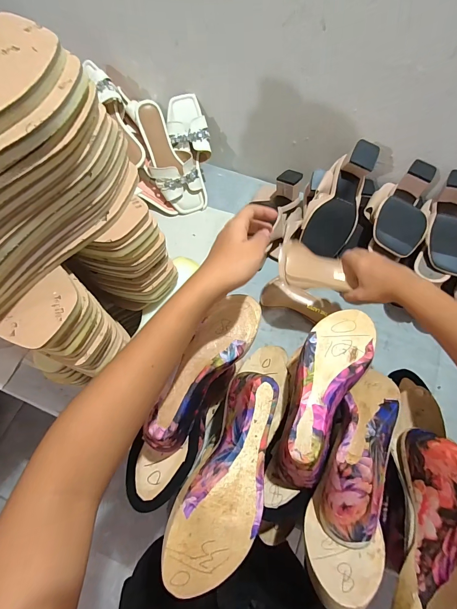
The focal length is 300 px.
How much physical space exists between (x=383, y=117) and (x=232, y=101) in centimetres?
31.1

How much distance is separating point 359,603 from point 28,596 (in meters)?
0.27

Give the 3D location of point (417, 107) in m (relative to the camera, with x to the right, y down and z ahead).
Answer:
(0.340, -0.354, 0.545)

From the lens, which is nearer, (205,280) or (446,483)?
(205,280)

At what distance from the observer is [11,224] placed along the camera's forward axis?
0.739ft

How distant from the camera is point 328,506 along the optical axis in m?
0.33

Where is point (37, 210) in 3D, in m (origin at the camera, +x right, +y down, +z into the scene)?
(-0.149, -0.073, 0.238)

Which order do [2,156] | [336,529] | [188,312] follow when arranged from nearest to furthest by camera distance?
1. [2,156]
2. [188,312]
3. [336,529]

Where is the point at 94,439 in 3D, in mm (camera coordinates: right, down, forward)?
(-103, 104, 234)

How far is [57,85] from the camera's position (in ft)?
0.71

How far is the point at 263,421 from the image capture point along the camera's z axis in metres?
0.34

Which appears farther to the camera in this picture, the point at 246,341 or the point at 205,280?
the point at 246,341

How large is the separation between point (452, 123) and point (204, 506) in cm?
71.3

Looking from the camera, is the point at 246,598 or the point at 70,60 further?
the point at 246,598

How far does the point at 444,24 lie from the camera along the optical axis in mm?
441

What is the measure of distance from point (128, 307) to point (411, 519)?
453mm

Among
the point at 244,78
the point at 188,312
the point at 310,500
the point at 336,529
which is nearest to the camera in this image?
the point at 188,312

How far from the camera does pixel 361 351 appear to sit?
0.37 meters

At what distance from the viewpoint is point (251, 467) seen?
0.32 meters

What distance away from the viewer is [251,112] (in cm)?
66.8

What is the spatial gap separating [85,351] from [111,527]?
111.4 centimetres

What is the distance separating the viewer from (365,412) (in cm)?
37.3

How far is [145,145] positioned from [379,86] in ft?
1.55
